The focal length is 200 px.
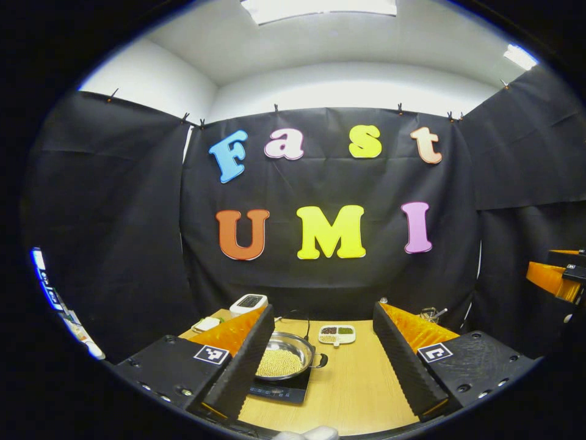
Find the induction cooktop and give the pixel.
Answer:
(276,390)

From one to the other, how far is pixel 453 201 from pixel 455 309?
709mm

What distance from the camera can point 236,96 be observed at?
136.3cm

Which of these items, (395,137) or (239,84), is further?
(239,84)

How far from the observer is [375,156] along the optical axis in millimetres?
953

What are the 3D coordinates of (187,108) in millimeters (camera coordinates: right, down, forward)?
(-909, -1001, 1158)

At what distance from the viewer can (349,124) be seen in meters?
0.996

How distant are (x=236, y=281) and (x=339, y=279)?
0.552 metres

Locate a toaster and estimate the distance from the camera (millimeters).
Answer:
(248, 302), 778 millimeters

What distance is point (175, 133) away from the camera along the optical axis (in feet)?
3.213

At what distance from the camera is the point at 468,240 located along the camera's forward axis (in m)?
0.722

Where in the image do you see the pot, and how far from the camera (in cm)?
[284,360], 47.8 cm

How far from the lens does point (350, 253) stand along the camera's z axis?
2.998 feet

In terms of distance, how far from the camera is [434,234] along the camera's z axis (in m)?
0.810

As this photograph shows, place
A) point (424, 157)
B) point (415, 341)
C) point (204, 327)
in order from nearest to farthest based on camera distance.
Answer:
point (415, 341) → point (204, 327) → point (424, 157)

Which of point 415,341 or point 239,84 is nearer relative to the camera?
point 415,341

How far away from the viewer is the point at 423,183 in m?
0.845

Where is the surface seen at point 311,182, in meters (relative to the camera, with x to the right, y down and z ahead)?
(0.090, -0.223, 1.000)

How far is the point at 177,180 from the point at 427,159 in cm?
146.1

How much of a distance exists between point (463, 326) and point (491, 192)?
36.65 inches
